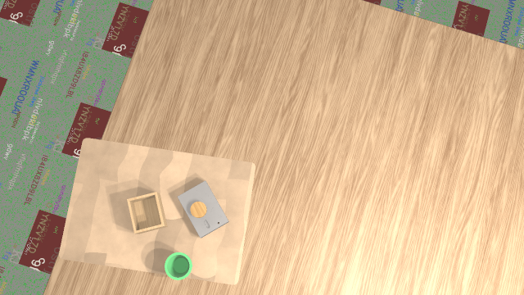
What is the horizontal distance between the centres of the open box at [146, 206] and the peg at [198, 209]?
0.107 m
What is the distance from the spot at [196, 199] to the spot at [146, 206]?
0.108 m
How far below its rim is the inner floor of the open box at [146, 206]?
0.038 m
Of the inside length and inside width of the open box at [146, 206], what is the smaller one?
0.053 m
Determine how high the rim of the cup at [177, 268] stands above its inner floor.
0.043 m
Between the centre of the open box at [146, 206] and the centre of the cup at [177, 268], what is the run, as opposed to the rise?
0.128 m
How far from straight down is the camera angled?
10 degrees
